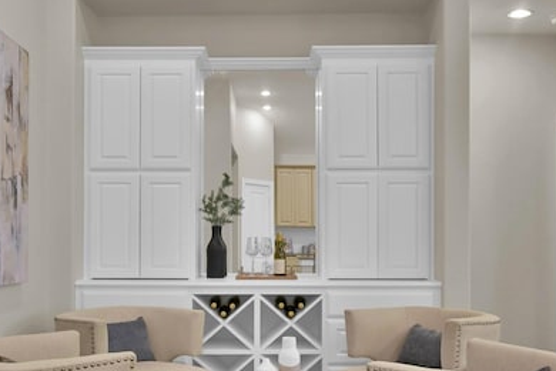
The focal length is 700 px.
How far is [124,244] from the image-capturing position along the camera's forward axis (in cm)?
437

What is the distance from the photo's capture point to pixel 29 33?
3966 millimetres

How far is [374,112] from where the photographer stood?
14.7 ft

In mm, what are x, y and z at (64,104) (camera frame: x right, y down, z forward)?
(-1298, -489, 4287)

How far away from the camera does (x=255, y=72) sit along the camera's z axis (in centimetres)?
479

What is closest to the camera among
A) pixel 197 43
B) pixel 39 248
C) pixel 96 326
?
pixel 96 326

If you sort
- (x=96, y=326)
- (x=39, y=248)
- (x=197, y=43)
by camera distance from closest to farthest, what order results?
(x=96, y=326) → (x=39, y=248) → (x=197, y=43)

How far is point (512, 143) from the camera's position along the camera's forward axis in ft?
18.4

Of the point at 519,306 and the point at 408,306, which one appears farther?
the point at 519,306

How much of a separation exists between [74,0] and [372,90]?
1917mm

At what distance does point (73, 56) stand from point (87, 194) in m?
0.84

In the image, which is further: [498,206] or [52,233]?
[498,206]

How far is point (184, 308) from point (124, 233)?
63 cm

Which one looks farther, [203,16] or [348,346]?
[203,16]

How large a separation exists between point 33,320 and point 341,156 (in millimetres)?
2090

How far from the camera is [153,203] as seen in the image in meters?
4.41

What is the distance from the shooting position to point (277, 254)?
4.65 m

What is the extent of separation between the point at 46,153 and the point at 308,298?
183 cm

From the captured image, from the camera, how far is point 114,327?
148 inches

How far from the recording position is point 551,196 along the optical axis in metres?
5.58

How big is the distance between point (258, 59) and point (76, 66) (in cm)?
118

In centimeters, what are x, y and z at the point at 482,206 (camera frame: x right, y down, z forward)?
(160, 17, 557)

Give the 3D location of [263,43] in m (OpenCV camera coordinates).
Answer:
(-0.10, -0.96, 4.88)
